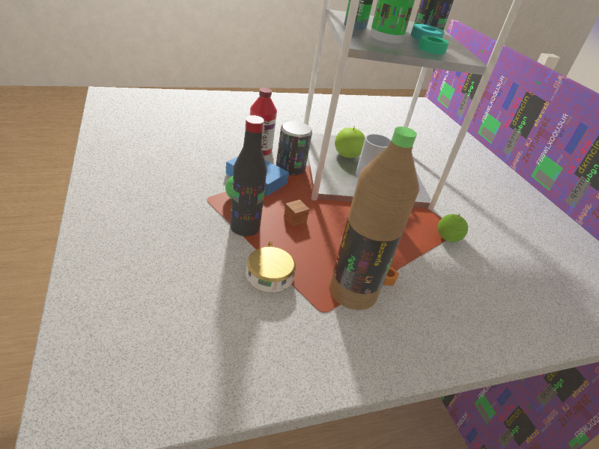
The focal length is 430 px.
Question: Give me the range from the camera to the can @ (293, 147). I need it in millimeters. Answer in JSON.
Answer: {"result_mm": 979}

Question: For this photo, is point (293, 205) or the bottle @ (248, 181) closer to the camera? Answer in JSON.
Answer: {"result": "bottle @ (248, 181)"}

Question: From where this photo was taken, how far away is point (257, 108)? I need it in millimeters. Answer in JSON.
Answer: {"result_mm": 1020}

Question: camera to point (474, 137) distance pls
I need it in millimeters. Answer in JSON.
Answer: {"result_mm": 1381}

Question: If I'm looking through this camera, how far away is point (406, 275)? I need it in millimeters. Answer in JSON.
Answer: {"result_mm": 817}

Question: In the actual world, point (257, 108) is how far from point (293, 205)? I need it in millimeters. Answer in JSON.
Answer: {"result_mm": 291}

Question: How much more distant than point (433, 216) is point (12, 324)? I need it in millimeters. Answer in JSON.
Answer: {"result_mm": 635}

